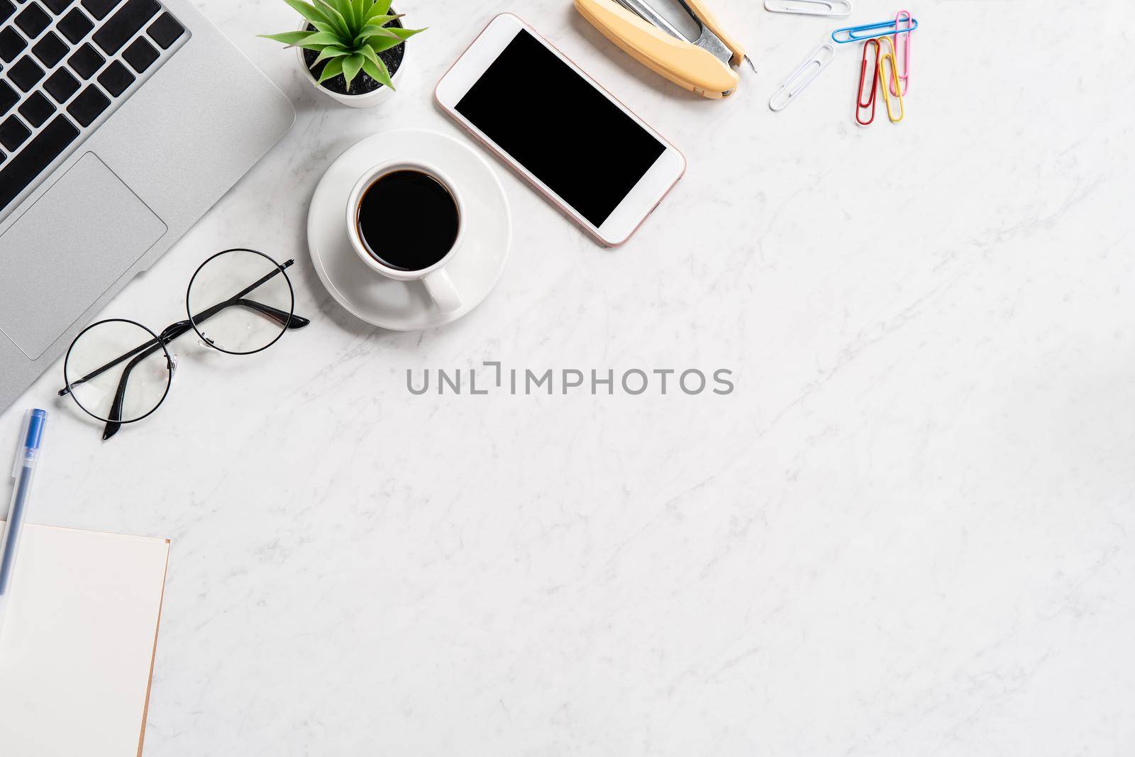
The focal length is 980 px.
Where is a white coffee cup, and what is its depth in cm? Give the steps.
Position in the image: (423, 274)
Opposite edges: (370, 168), (452, 311)
Apparent span = sqrt((452 - 370)^2 + (311 - 168)^2) = 165 px
Physical span: about 8.4 cm
Depth = focal length * physical span / apparent span = 980 * 8.4 / 165 = 49.9 cm
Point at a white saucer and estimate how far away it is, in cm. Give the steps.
Position in the image: (464, 261)
Opposite edges: (317, 272), (503, 191)
Apparent span = sqrt((503 - 317)^2 + (272 - 191)^2) = 203 px
Physical span: about 11.1 cm
Depth = focal length * physical span / apparent span = 980 * 11.1 / 203 = 53.6 cm
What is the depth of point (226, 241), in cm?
54.7
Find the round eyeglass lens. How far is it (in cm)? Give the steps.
Position in the image: (118, 371)
Opposite edges: (67, 355), (168, 386)
Apparent span = sqrt((168 - 67)^2 + (386 - 355)^2) = 106 px
Physical span: about 5.8 cm
Depth = focal length * physical span / apparent span = 980 * 5.8 / 106 = 53.6 cm
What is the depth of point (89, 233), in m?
0.52
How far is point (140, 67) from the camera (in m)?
0.51
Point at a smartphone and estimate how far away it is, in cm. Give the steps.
Position in the image: (559, 130)
Opposite edges: (465, 50), (654, 206)
Apparent span = sqrt((654 - 465)^2 + (206 - 50)^2) = 245 px
Physical span: about 13.7 cm
Depth = focal length * physical span / apparent span = 980 * 13.7 / 245 = 54.8 cm
